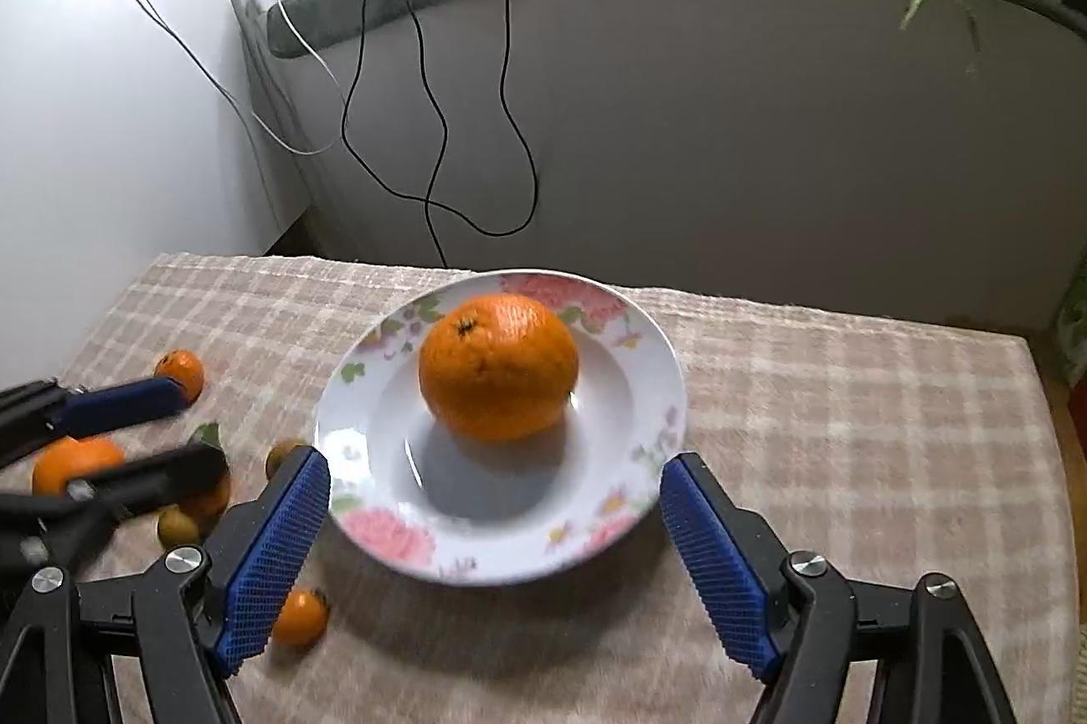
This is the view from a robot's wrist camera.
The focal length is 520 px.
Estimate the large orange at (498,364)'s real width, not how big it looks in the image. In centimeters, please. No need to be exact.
7 cm.
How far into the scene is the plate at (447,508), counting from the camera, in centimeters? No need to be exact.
23 cm.
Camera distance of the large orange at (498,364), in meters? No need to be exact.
0.22 m.
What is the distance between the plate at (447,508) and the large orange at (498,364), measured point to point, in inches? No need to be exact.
3 in.
